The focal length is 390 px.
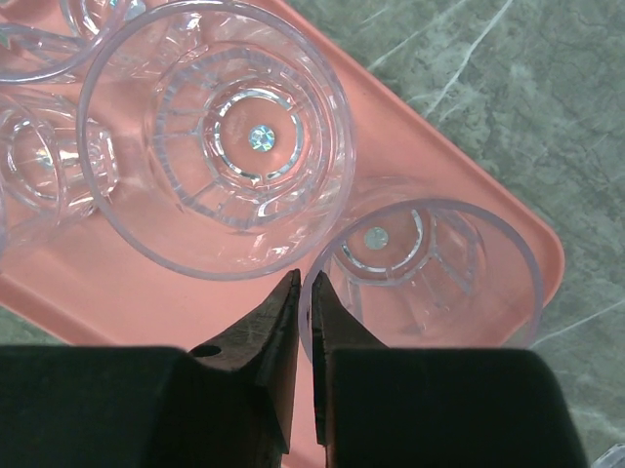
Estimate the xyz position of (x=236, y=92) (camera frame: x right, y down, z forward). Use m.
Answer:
(-0.042, -0.071, 0.194)

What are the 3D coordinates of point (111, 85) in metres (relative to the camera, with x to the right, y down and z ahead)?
(-0.106, -0.075, 0.194)

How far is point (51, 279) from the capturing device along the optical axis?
22.3 centimetres

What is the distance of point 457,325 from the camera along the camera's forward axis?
23.6cm

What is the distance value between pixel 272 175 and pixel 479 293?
0.463ft

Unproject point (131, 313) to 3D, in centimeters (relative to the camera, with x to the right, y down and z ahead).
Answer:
(-11.4, 4.9, 23.0)

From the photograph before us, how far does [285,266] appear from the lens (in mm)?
221

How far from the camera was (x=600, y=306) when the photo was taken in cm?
23.5

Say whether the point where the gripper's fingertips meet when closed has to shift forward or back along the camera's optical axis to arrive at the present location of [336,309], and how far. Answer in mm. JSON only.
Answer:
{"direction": "back", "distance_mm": 47}

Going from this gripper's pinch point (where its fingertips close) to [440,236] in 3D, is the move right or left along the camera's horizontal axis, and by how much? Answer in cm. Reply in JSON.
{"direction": "right", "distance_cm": 7.4}

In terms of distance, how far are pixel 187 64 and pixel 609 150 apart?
22.8cm

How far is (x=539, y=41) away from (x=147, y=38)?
0.637ft

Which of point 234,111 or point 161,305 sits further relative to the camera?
point 161,305

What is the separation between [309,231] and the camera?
0.707ft

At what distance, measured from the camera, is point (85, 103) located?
196 millimetres

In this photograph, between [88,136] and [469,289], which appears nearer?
[88,136]

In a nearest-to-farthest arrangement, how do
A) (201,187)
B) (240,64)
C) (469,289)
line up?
(240,64)
(201,187)
(469,289)

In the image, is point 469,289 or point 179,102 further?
point 469,289

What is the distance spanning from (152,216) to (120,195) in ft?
0.07

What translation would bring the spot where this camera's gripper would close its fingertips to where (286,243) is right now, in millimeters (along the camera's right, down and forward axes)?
(-14, -12, 69)

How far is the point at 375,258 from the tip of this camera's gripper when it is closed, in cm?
8.1

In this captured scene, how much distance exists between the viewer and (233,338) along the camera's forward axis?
0.08 m

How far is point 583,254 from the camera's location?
0.23 metres

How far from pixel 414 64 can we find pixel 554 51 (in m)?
0.07

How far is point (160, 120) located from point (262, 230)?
0.08 meters

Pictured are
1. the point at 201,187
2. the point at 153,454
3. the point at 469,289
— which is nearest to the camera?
the point at 153,454

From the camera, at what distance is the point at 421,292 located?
9.07 inches
